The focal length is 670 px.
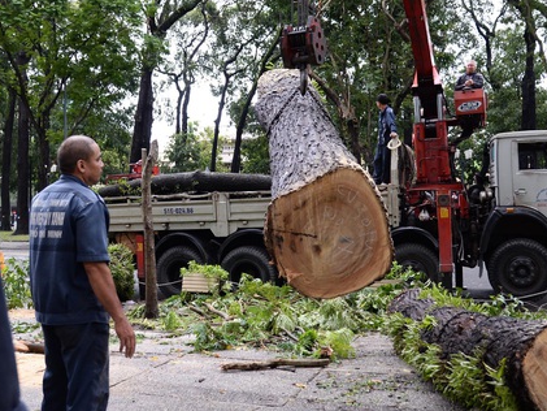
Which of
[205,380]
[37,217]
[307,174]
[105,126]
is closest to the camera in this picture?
[37,217]

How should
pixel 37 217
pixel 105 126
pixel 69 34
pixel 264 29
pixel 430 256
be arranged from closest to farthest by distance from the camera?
pixel 37 217 < pixel 430 256 < pixel 69 34 < pixel 264 29 < pixel 105 126

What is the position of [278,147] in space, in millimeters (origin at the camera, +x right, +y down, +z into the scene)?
(46, -501, 5801)

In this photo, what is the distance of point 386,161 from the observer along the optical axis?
1109 cm

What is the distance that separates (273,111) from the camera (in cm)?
637

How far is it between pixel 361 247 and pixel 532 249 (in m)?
6.50

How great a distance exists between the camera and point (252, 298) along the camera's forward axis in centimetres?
980

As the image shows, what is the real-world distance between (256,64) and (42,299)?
26346 millimetres

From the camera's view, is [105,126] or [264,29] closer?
[264,29]

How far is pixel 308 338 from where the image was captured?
7.18 m

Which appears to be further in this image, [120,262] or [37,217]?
[120,262]

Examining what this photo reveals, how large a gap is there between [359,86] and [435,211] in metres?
10.3

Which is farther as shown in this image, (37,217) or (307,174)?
(307,174)

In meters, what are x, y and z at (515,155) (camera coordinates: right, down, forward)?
(3.88, -0.80, 10.75)

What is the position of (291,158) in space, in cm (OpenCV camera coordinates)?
(15, -38, 536)

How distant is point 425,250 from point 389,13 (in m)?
9.17

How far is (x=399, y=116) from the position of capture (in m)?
23.8

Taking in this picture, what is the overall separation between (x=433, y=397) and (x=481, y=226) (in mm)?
6216

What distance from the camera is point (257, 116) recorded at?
677 centimetres

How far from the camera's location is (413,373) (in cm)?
613

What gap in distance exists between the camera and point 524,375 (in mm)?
4003

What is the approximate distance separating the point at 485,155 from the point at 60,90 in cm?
1023

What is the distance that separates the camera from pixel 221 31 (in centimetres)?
3070
